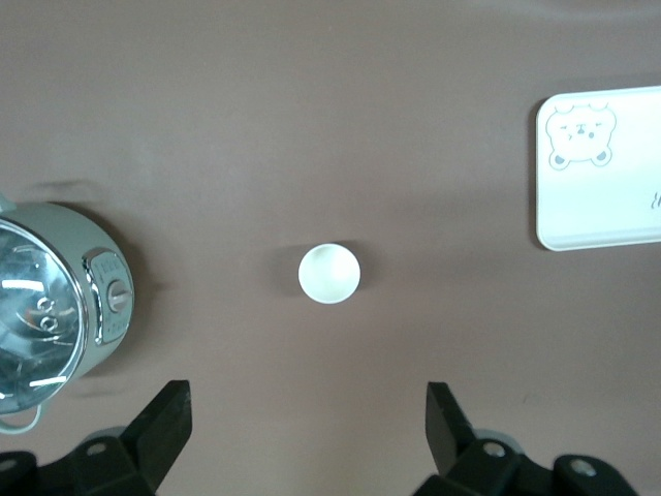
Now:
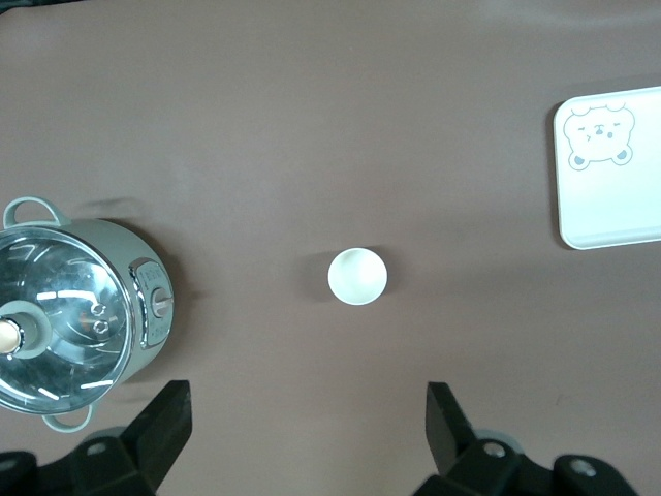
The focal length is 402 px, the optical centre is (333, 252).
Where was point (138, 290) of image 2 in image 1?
[92, 283]
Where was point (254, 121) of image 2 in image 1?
[224, 102]
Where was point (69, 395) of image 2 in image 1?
[14, 394]
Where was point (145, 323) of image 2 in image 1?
[100, 318]
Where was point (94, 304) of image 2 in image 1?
[42, 298]
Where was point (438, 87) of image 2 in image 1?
[420, 75]
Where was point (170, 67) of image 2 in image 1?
[131, 38]
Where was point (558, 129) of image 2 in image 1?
[540, 127]
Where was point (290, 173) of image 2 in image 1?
[262, 160]
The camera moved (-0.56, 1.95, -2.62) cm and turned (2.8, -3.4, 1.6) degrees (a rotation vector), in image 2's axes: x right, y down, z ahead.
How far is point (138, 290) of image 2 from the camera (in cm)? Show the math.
Same point in image 1: (92, 283)
Lens distortion: small
With the camera's turn undone = (92, 283) rotated by (-2.8, 3.4, -1.6) degrees = (123, 308)
Parallax in y = 308 − 290 = 18 px
Pixels from centre = 308 − 252 = 56 px
Depth = (focal length × move down − pixels from centre × move ahead) ÷ parallax = (402 × 1.95 − 56 × (-2.62)) ÷ 18 = (783.9 − (-146.72)) ÷ 18 = 930.62 ÷ 18 = 51.7 cm
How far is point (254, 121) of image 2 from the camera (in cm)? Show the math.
Same point in image 1: (224, 102)
Lens distortion: small
With the camera's turn undone = (224, 102) rotated by (-2.8, 3.4, -1.6) degrees = (247, 129)
Parallax in y = 129 − 121 = 8 px, too small to triangulate
Depth by eye ≈ 59.4 cm
